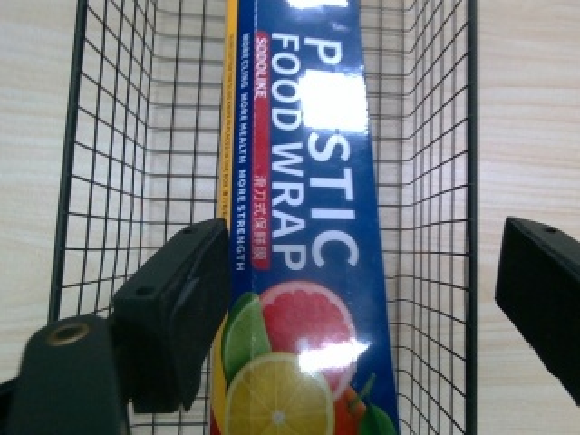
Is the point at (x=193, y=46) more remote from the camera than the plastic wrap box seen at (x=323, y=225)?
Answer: Yes
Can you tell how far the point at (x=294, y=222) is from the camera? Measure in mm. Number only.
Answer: 122
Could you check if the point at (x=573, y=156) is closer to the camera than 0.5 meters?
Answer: Yes
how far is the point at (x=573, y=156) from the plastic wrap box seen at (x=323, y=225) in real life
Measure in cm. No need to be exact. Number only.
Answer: 20
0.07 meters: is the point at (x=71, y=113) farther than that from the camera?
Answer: Yes
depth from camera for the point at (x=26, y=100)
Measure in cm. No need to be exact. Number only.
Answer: 22
